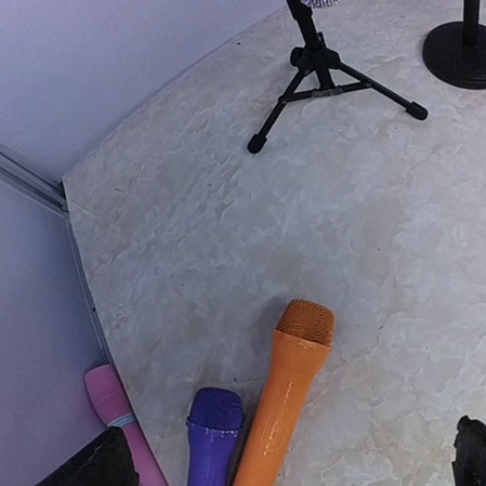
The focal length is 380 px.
Suppose the picture is mirrored left-to-right. Is the purple microphone near (214,421) then to the right or left of the pink microphone near (104,386)?
A. left B. right
=> A
Going left to right through the image, is the orange plastic microphone near (303,335) the first of the pink microphone near (104,386) and the orange plastic microphone near (303,335) you would count?
A. no B. yes
=> A
